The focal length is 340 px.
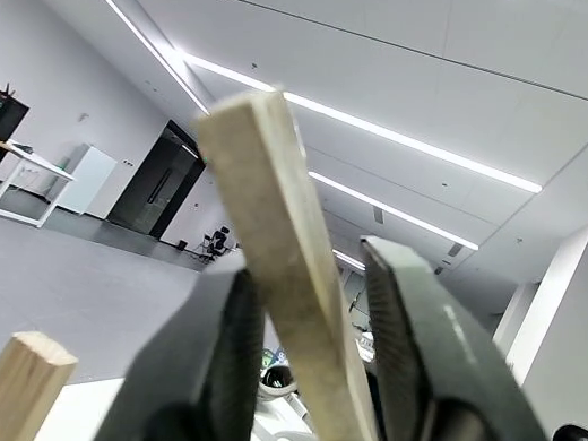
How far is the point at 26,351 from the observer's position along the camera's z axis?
177 mm

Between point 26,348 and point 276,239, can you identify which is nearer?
point 276,239

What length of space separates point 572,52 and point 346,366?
2.388 m

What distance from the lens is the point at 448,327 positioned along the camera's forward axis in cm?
6.0

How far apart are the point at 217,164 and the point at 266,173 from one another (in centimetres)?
1.0

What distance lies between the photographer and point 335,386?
8.8 centimetres

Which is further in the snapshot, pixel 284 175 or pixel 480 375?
pixel 284 175

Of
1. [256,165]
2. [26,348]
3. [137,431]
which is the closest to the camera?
[137,431]

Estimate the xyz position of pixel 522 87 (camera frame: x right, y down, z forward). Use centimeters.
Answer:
(137.6, -79.7, 212.0)

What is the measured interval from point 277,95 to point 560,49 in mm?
2368

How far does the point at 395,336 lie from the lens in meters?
0.066

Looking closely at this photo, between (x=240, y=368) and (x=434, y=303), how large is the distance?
0.041 meters

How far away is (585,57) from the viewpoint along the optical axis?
1777mm

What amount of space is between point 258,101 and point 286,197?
0.020m

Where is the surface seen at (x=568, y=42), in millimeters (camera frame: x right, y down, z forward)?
(1380, -896, 1768)

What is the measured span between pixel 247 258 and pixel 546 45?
2.390 meters

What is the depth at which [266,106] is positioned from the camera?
0.076 meters

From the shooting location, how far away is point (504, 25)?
1.869 meters

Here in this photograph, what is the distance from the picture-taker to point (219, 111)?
70mm

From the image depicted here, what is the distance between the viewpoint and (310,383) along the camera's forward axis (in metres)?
0.089

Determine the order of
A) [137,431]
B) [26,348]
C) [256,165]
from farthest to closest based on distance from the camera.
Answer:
[26,348], [256,165], [137,431]

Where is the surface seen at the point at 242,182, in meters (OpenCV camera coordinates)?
(-0.011, -0.008, 0.073)

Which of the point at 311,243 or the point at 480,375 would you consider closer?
the point at 480,375
